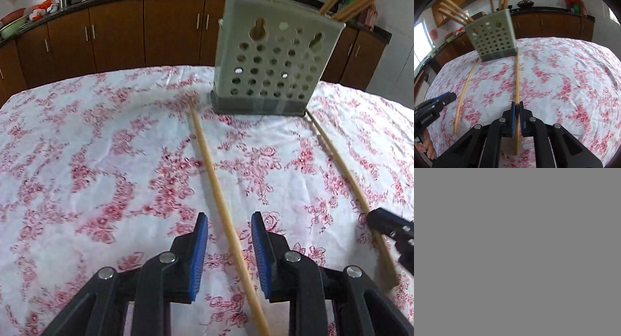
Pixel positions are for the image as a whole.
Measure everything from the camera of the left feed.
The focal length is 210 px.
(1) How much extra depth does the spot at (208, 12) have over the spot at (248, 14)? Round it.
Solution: About 33 in
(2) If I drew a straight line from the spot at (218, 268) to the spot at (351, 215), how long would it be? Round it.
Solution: About 5 in
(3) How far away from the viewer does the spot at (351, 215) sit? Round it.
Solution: About 6 in
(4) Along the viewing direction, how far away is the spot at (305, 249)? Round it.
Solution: About 5 in
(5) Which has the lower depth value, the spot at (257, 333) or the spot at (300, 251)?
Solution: The spot at (257, 333)
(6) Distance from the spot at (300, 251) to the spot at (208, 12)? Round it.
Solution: About 52 in
